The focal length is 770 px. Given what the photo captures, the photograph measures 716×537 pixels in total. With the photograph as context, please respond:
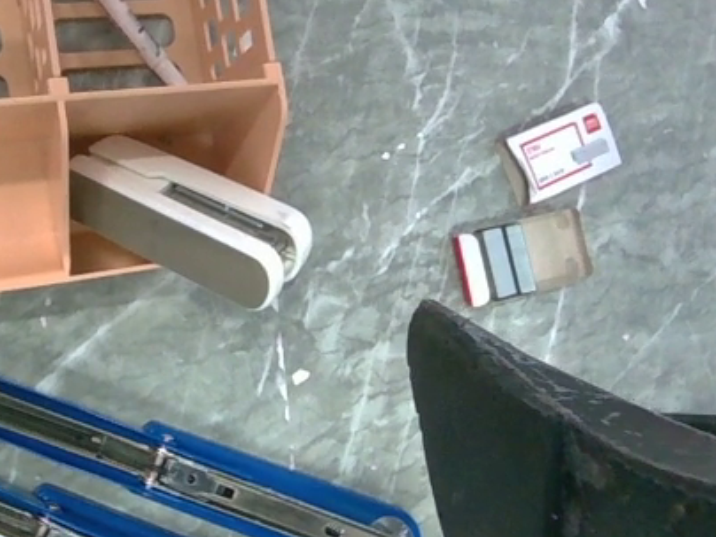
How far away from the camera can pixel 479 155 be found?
43.2cm

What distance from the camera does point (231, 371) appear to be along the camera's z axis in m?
0.361

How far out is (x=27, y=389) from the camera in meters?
0.306

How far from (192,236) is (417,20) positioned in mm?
204

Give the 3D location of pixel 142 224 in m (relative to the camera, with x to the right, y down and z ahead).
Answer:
(-0.085, -0.017, 0.291)

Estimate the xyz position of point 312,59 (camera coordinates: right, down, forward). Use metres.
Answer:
(-0.024, -0.107, 0.388)

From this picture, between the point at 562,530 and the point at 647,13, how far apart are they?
18.45 inches

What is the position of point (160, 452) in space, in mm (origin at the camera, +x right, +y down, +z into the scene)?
(-84, 78, 319)

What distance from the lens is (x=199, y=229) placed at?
0.924 feet

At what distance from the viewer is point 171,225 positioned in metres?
0.285

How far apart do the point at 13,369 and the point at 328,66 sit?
214 millimetres

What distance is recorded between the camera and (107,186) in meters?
0.289

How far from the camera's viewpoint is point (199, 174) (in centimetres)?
30.9

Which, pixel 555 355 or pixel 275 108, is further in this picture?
pixel 555 355

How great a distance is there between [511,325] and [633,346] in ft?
0.276

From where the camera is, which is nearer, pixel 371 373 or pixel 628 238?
pixel 371 373

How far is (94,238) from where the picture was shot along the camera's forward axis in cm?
31.8

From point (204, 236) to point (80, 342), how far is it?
0.306 feet

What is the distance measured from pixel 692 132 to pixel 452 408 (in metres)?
0.433

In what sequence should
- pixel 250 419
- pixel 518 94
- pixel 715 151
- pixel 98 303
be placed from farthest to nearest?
1. pixel 715 151
2. pixel 518 94
3. pixel 250 419
4. pixel 98 303

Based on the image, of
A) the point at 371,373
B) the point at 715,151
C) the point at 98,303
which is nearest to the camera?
the point at 98,303

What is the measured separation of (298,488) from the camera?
0.367 metres
